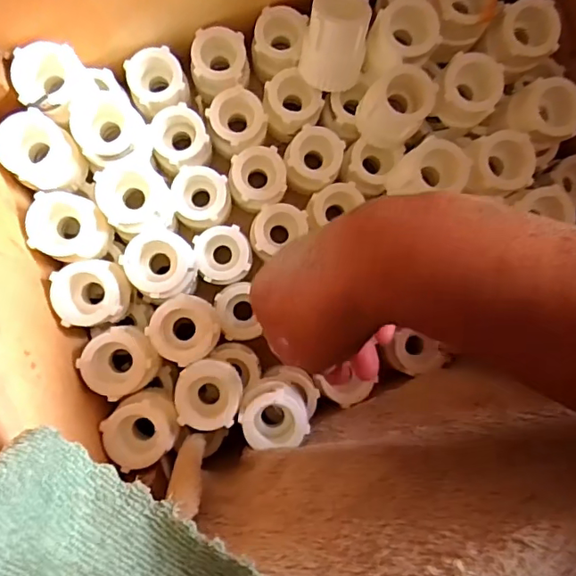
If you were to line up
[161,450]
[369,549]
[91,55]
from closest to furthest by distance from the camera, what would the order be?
[369,549]
[161,450]
[91,55]

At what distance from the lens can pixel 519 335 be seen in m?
0.16

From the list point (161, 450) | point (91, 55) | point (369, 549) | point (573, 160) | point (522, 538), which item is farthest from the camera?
point (573, 160)

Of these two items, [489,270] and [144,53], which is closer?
[489,270]

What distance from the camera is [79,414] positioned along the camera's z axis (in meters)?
0.29

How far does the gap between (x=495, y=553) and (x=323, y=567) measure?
0.173 feet

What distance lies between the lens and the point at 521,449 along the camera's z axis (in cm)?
19.8

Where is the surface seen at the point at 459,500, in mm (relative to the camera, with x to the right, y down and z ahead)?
(57, 71, 180)

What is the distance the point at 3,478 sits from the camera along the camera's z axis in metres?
0.16

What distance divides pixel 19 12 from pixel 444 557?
0.32 meters

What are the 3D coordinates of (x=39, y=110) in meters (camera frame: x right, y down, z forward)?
(-0.140, -0.100, 0.305)

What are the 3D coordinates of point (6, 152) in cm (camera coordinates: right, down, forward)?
(-15.7, -7.6, 30.1)

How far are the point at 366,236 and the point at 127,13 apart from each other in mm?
225

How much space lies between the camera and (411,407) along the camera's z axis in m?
0.30

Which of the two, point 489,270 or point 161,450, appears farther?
point 161,450

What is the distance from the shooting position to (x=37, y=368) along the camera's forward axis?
250 mm

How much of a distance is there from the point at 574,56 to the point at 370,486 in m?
0.33

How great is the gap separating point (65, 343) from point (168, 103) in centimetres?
16.9

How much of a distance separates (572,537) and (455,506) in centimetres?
3.7

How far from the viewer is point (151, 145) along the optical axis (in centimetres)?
34.8

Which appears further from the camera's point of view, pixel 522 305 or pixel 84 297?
pixel 84 297

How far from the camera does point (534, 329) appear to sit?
157 mm

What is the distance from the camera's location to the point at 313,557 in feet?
0.58
